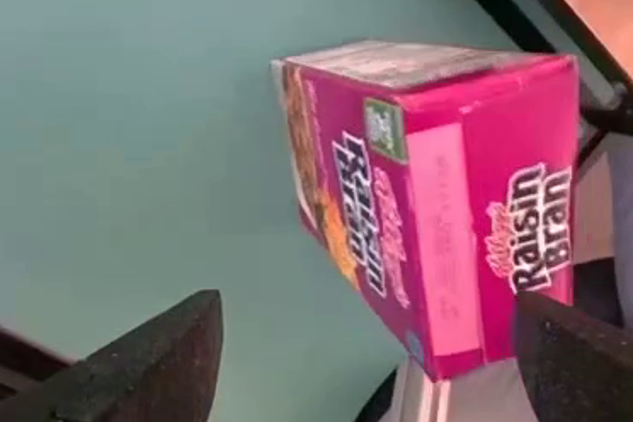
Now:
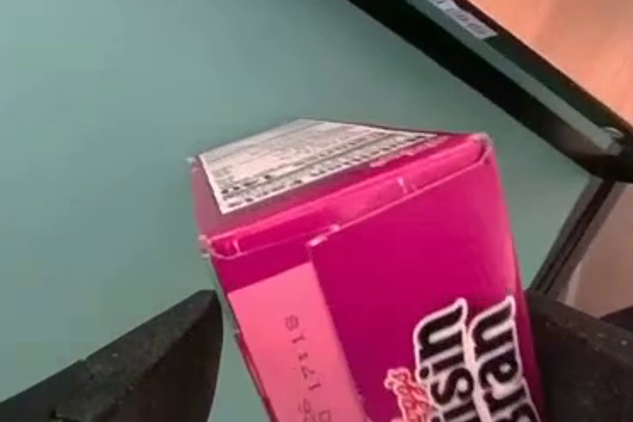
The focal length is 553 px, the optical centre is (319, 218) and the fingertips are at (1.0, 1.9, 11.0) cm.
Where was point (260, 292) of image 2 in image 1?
[426, 137]
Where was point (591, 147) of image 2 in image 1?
[593, 101]
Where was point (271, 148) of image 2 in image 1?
[371, 57]
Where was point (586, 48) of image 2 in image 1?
[612, 16]
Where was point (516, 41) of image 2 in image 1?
[561, 1]
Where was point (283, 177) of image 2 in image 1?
[414, 72]
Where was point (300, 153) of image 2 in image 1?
[410, 60]
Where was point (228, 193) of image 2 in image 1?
[371, 79]
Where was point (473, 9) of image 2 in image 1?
out of view
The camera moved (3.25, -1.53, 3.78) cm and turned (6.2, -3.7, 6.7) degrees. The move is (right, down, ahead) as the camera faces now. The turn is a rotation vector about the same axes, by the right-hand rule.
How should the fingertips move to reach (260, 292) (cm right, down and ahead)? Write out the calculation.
Same point in image 1: (426, 137)
Lens distortion: small
Without the rotation = (426, 137) rotated by (-6.2, 3.7, -6.7) degrees = (455, 183)
Shift in x = 455 − 260 = 195 px
Pixels from centre = 455 − 319 = 136 px
Depth = (focal length × move right − pixels from centre × move ahead) / shift = (553 × 3.25 − 136 × 3.78) / 195 = (1797.25 − 514.08) / 195 = 1283.17 / 195 = 6.6 cm
Right of the camera = (x − centre x) × depth / focal length = (260 − 319) × 6.6 / 553 = -0.7 cm
Down from the camera = (y − centre y) × depth / focal length = (292 − 218) × 6.6 / 553 = 0.9 cm
Offset = (right, down, depth) − fingertips = (-0.7, 0.9, 6.6) − (1.0, 1.9, 11.0) = (-1.7, -1.0, -4.4) cm
If I closed now, would that point be between the fingertips? no
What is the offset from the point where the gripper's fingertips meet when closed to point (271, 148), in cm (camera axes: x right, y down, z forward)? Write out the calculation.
Same point in image 1: (371, 57)
Lens distortion: small
Without the rotation = (371, 57) rotated by (-6.2, 3.7, -6.7) degrees = (390, 112)
Shift in x = 390 − 271 = 119 px
Pixels from centre = 390 − 319 = 71 px
Depth = (focal length × move right − pixels from centre × move ahead) / shift = (553 × 3.25 − 71 × 3.78) / 119 = (1797.25 − 268.38) / 119 = 1528.87 / 119 = 12.8 cm
Right of the camera = (x − centre x) × depth / focal length = (271 − 319) × 12.8 / 553 = -1.1 cm
Down from the camera = (y − centre y) × depth / focal length = (148 − 218) × 12.8 / 553 = -1.6 cm
Offset = (right, down, depth) − fingertips = (-1.1, -1.6, 12.8) − (1.0, 1.9, 11.0) = (-2.1, -3.5, 1.8) cm
If I closed now, would that point be between the fingertips? no
